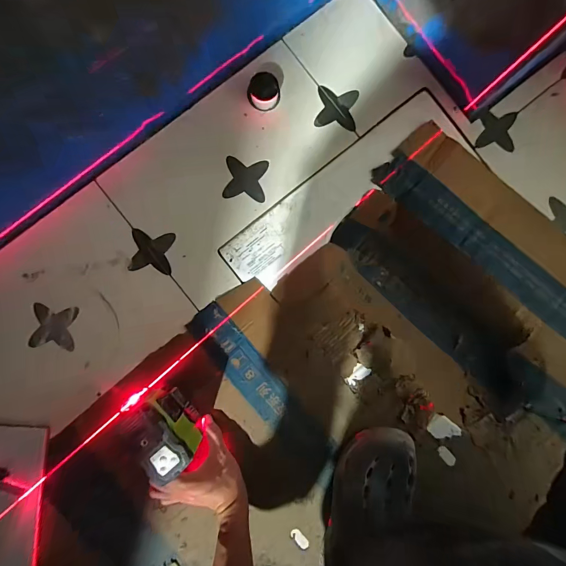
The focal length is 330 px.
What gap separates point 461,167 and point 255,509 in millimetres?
677

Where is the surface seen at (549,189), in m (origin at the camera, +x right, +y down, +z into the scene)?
(0.465, -0.164, 0.569)

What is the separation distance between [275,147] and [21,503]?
0.70 m

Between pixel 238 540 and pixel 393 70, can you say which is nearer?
pixel 238 540

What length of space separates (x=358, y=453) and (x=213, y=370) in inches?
10.43

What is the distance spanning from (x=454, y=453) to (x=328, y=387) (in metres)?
0.24

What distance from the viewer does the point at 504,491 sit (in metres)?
0.54

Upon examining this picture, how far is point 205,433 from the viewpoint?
1.722 feet

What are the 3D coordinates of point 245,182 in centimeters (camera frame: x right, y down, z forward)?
(-6.3, -17.1, 55.6)

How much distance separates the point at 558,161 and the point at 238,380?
668 mm

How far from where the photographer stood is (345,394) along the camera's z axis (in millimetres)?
550

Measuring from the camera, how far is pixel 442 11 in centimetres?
50.1

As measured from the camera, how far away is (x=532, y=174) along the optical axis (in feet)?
1.87

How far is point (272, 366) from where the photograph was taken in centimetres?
54.7

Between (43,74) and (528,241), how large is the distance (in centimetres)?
76.8

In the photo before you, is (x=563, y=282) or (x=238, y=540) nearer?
(x=238, y=540)

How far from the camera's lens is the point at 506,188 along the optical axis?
0.57m

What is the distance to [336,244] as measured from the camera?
0.60 metres

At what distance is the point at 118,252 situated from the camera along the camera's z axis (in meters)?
0.55

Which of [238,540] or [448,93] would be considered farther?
[448,93]

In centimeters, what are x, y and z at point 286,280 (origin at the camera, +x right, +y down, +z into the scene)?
(0.6, -0.4, 55.5)
